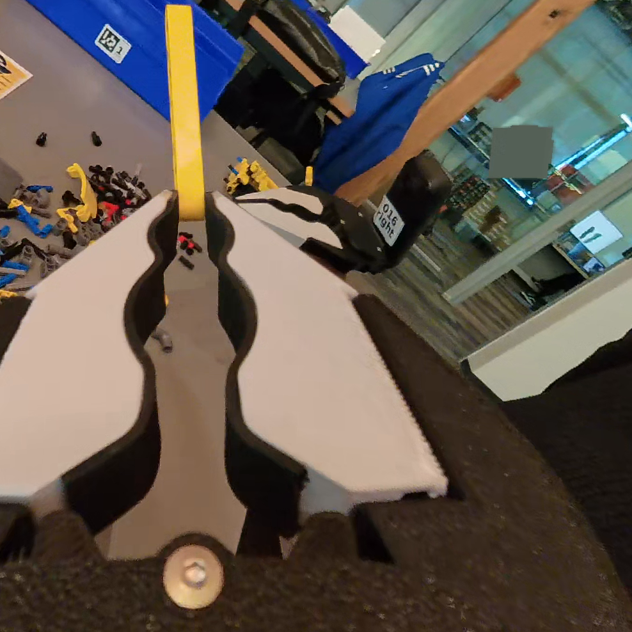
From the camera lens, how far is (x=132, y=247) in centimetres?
10.1

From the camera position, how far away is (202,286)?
0.465 m

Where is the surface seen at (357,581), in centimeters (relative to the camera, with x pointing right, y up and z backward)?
(0.3, -2.6, -5.8)

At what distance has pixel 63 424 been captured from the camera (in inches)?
2.66

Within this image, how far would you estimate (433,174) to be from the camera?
17.61 inches

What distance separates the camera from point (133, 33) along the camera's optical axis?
56.2 cm

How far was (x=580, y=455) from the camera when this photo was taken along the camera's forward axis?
0.347 m

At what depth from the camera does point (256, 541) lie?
373 millimetres

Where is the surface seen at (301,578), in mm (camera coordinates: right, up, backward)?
(-3, -26, -57)

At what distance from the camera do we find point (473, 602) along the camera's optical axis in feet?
0.207

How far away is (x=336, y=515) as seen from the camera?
6.6 cm
